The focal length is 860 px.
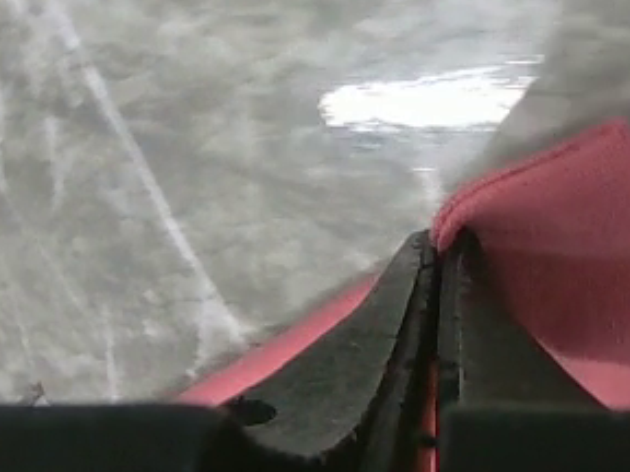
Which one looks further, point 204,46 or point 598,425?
point 204,46

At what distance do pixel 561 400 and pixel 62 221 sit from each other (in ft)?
0.50

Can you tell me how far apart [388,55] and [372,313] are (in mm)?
48

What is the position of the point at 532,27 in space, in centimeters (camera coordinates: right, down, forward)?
(3.1, -3.0, 12.0)

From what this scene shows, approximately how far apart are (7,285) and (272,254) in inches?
3.45

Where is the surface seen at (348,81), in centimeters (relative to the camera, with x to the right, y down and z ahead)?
(0.6, -2.6, 14.3)

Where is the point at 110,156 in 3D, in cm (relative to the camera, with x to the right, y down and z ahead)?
(-4.1, -1.7, 18.5)

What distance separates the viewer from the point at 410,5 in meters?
0.13

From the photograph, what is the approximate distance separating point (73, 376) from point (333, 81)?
0.13 metres

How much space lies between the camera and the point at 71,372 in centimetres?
24.1

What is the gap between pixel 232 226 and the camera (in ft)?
0.58

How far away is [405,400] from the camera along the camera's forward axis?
0.08 meters

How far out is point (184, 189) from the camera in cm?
17.9

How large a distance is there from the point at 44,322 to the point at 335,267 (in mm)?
97

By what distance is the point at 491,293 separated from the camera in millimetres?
115

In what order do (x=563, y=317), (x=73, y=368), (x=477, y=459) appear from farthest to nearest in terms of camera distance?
(x=73, y=368) → (x=563, y=317) → (x=477, y=459)

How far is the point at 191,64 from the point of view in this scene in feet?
0.52

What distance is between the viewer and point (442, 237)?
0.15 metres

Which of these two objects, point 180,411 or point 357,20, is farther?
point 357,20

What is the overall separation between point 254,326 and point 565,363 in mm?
70

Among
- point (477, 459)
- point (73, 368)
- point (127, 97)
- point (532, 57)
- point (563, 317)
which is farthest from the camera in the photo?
point (73, 368)

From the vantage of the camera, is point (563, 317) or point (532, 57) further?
point (563, 317)

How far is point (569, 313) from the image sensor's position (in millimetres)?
144
